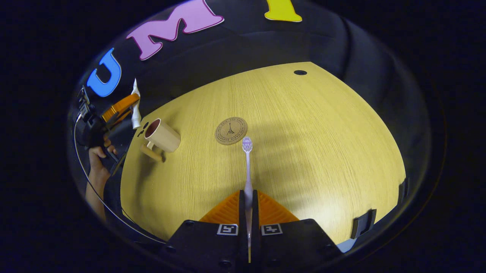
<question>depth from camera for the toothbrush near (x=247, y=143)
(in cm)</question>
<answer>That's 17.8 cm.</answer>
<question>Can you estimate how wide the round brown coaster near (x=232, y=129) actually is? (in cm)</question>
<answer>roughly 9.2 cm</answer>
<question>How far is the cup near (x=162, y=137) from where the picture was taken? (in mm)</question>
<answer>Around 295 mm.</answer>
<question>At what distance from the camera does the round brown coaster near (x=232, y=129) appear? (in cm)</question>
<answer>Roughly 32.7 cm from the viewpoint.</answer>
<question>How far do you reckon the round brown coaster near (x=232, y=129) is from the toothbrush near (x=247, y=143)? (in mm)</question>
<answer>Looks like 158 mm.</answer>
